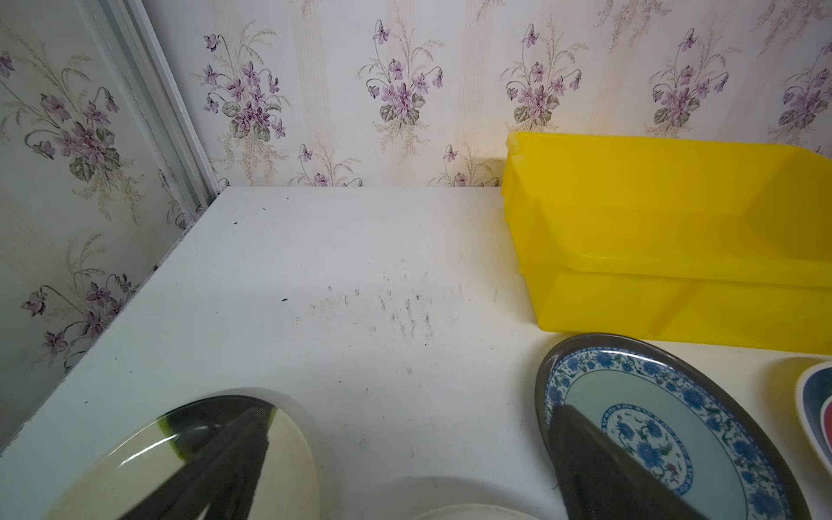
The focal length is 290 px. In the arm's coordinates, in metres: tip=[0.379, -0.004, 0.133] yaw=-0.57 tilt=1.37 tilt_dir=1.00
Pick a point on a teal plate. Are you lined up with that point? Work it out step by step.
Teal plate: at (651, 401)
Going straight down, the gripper lands: below the picture
Offset right in the picture: about 0.184 m
Offset up in the picture: about 0.065 m
Picture right, in the arm's axes = (cos(yaw), sin(yaw)) = (cos(-0.57), sin(-0.57)) = (0.842, -0.540)
Picture up, in the arm's axes = (-sin(yaw), cos(yaw)) = (0.540, 0.842)
Move = offset right * picture right + offset up * picture up = 0.184 * (0.842, -0.540) + 0.065 * (0.540, 0.842) = (0.190, -0.045) m
Goal = tip + move = (0.379, -0.004) + (0.190, -0.045) = (0.569, -0.049) m
Distance to move = sqrt(0.190^2 + (-0.045)^2) = 0.195 m
Lined up (within 0.02 m)? 0.195 >= 0.02, so no
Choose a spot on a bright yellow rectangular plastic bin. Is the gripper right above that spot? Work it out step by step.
Bright yellow rectangular plastic bin: at (674, 237)
Going straight down, the gripper lands: below the picture
Offset right in the picture: about 0.344 m
Offset up in the picture: about 0.262 m
Picture right, in the arm's axes = (cos(yaw), sin(yaw)) = (cos(-0.57), sin(-0.57)) = (0.842, -0.540)
Picture up, in the arm's axes = (-sin(yaw), cos(yaw)) = (0.540, 0.842)
Move = offset right * picture right + offset up * picture up = 0.344 * (0.842, -0.540) + 0.262 * (0.540, 0.842) = (0.431, 0.035) m
Goal = tip + move = (0.379, -0.004) + (0.431, 0.035) = (0.810, 0.031) m
Distance to move = sqrt(0.431^2 + 0.035^2) = 0.432 m
Lined up (within 0.02 m)? 0.432 >= 0.02, so no
